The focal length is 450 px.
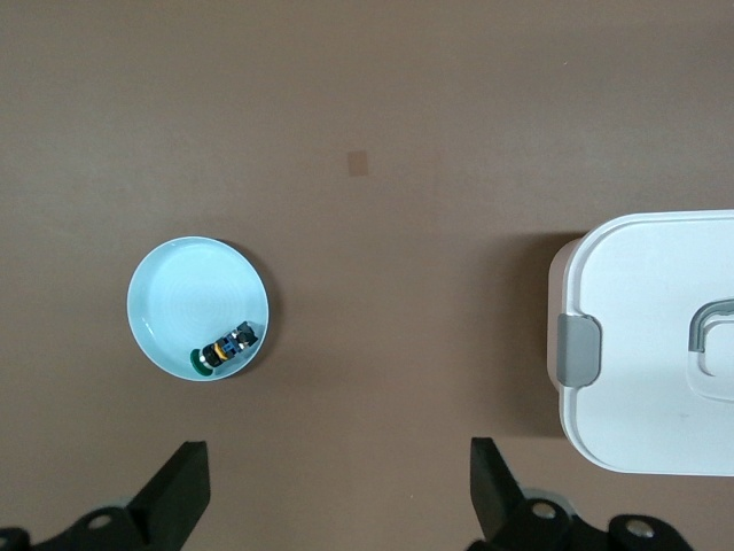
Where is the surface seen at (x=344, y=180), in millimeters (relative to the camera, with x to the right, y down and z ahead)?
(-32, -121, 540)

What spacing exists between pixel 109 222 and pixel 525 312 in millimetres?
540

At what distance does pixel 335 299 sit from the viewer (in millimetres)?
558

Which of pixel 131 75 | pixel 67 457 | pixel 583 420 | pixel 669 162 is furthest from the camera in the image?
pixel 67 457

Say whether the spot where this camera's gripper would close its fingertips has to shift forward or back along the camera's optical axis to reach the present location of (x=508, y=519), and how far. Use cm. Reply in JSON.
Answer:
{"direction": "back", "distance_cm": 5.9}

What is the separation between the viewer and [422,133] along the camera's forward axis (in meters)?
0.53

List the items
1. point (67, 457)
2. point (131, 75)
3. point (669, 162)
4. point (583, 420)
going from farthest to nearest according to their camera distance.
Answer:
1. point (67, 457)
2. point (131, 75)
3. point (669, 162)
4. point (583, 420)

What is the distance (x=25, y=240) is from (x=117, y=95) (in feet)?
0.75

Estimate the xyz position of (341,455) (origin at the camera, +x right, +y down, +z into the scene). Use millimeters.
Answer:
(-39, 229, 581)

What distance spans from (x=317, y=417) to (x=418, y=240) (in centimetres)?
26.2

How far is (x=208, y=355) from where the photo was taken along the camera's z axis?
543 mm

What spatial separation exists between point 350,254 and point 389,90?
20.0 cm

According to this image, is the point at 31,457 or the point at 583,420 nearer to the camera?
the point at 583,420

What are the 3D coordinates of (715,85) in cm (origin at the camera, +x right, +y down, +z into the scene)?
(38.6, -21.9, 49.5)

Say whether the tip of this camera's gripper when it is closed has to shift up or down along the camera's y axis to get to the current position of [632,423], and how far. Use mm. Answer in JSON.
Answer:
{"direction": "down", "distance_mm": 64}

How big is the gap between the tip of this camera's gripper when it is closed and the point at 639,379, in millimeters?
331

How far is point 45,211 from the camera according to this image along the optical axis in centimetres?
57.6

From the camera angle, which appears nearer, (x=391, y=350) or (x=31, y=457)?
(x=391, y=350)

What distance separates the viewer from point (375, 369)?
0.56m

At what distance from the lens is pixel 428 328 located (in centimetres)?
55.3

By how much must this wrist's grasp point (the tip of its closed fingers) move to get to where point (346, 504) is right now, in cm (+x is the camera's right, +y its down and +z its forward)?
(-2.1, 23.6, 42.4)

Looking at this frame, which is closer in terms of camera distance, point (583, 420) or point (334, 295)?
point (583, 420)

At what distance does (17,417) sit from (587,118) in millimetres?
839

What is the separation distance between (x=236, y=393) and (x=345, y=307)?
0.19m

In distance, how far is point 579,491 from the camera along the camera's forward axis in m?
0.56

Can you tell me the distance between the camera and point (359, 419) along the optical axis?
1.882 ft

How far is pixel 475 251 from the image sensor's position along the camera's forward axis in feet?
1.76
